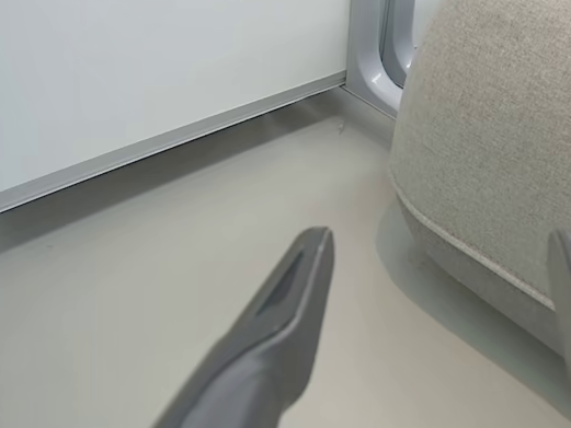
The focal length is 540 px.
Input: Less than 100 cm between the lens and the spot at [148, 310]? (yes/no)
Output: Yes.
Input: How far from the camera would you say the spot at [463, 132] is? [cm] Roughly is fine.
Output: 37 cm.
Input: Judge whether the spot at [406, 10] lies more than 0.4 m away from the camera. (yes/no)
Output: Yes.
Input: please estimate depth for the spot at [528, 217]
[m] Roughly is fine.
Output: About 0.35 m from the camera.
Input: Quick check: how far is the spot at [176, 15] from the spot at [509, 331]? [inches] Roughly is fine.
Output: approx 17 in
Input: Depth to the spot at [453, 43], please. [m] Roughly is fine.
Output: It's 0.36 m away.
